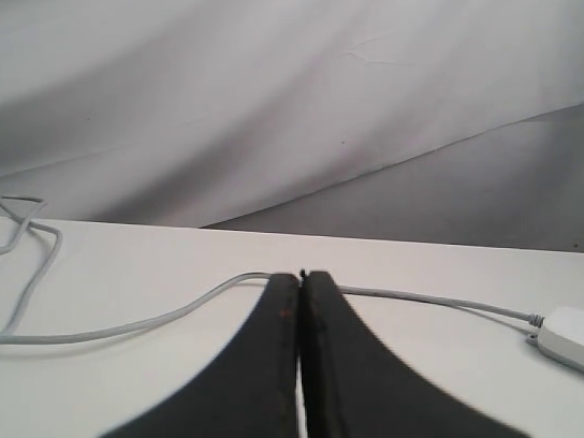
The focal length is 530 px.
<question>Next: the spot at pixel <156, 175> or the spot at pixel <60, 286>, which is closer to the camera?</question>
<answer>The spot at pixel <60, 286></answer>
<question>Give me the range from the camera to the spot at pixel <300, 293>.</question>
<answer>10.5 centimeters</answer>
<question>How far from the camera would you say the spot at pixel <37, 262> is?</question>
<answer>55.2 centimeters</answer>
